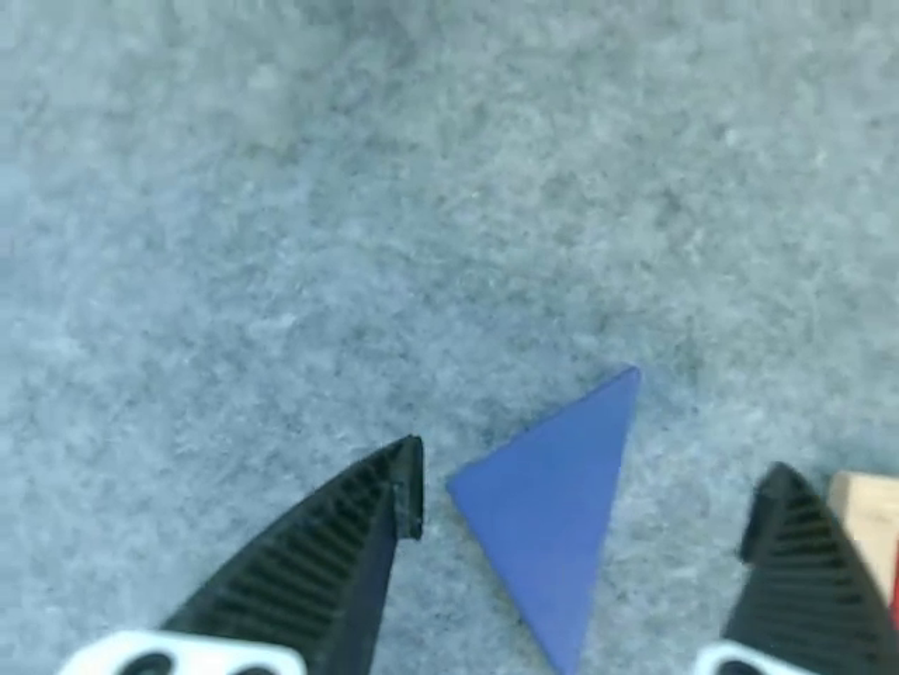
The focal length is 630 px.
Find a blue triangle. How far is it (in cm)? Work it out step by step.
Location: (535, 499)
Edges: (448, 489), (606, 522)
Size in pixels = √((606 − 448)² + (522 − 489)²) = 161 px
True size ≈ 3.4 cm
Depth = focal length × true size / size in pixels = 630 × 3.4 / 161 = 13.3 cm
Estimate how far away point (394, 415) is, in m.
0.14
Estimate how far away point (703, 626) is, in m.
0.13
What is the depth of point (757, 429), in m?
0.14
